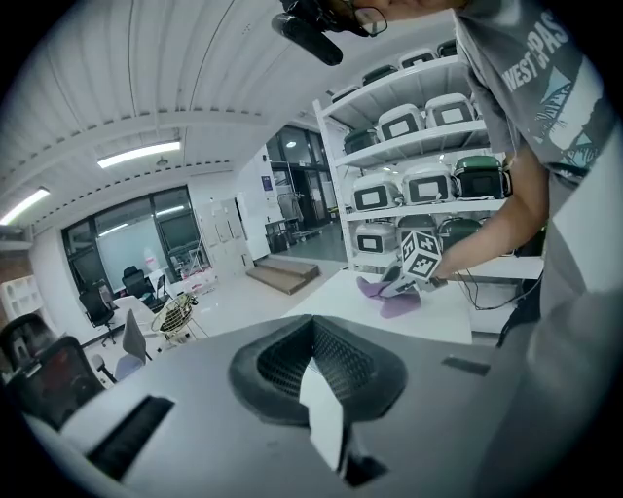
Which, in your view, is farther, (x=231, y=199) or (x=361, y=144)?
(x=231, y=199)

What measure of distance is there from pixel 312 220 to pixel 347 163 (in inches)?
190.52

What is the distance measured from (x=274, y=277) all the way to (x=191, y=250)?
2304 millimetres

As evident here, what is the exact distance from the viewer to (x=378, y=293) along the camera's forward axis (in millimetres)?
382

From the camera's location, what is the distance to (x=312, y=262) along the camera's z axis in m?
2.594

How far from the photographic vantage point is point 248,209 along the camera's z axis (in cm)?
341.1

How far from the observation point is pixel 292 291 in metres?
2.107

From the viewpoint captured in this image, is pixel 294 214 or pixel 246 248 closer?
pixel 246 248

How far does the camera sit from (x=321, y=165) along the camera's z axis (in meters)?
6.036

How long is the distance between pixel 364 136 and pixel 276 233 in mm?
3185

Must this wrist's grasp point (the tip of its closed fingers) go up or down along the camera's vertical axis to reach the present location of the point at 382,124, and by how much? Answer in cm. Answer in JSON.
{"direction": "up", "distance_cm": 86.2}

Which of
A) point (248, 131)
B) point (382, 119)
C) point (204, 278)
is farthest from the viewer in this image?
point (204, 278)

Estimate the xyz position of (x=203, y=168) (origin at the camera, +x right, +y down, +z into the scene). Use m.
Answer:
(-2.552, -1.844, 2.788)

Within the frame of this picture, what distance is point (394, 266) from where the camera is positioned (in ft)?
1.236

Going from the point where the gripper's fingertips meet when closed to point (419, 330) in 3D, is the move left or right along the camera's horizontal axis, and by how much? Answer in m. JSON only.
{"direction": "right", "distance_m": 0.291}

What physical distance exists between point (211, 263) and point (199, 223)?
891 mm

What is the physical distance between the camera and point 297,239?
427.5 centimetres

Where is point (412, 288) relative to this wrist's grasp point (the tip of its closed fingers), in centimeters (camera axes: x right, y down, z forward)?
(24.4, 5.2, 21.2)

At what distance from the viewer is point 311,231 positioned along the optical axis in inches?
189.26

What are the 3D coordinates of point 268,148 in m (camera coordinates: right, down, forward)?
(-1.515, -3.407, 4.442)

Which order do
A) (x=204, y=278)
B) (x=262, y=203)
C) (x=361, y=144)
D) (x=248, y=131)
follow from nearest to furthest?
(x=361, y=144) → (x=248, y=131) → (x=204, y=278) → (x=262, y=203)

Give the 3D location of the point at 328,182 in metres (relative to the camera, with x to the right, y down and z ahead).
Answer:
(0.742, -2.905, 6.318)

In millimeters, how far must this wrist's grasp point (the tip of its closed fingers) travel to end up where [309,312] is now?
460

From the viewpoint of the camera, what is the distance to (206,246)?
8.945 ft

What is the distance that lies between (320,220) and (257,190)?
292.9 cm

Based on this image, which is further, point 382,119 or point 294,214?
point 294,214

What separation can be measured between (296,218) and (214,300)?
140.43 inches
